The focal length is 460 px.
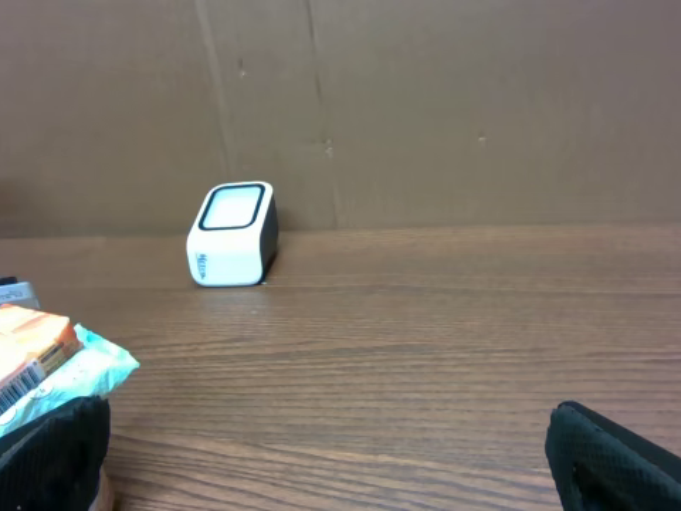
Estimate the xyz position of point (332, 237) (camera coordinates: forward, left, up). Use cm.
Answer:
(63.1, 1.1, 2.4)

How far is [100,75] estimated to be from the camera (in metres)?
0.64

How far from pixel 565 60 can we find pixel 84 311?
61.3 cm

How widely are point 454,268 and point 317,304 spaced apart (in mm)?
159

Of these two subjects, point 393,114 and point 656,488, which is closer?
point 656,488

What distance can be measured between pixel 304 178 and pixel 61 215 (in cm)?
45.0

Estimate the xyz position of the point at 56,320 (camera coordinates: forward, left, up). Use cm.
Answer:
(24.9, 15.8, -3.6)

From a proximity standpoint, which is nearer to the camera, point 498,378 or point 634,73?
point 498,378

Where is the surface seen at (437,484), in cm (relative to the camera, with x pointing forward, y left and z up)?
(28.1, -5.9, -14.0)

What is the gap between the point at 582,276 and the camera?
47.3cm

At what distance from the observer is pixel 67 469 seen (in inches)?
3.19

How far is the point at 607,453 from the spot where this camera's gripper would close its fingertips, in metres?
0.05

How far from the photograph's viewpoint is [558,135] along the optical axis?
1.786 ft

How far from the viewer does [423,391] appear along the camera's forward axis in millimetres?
353

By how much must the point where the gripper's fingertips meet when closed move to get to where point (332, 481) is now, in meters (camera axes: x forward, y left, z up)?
(0.196, 0.002, -0.109)

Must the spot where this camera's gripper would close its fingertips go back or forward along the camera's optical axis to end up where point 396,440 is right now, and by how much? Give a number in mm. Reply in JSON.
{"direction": "forward", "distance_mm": 220}

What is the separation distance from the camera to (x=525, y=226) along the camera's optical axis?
594 millimetres

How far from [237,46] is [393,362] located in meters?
0.44

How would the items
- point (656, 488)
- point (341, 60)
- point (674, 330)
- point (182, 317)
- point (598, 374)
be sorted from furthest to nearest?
point (341, 60) → point (182, 317) → point (674, 330) → point (598, 374) → point (656, 488)

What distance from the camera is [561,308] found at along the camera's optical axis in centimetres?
42.7

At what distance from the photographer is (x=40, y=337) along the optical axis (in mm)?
236

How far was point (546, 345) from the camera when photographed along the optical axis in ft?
1.26

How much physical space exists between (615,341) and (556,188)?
0.25 m

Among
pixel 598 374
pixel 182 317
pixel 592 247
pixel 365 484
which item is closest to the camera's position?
pixel 365 484

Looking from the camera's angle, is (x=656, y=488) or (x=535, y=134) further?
(x=535, y=134)

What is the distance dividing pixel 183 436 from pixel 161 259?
1.146 feet

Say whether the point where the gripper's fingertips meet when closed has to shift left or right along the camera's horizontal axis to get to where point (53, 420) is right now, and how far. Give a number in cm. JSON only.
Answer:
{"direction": "left", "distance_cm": 4.7}
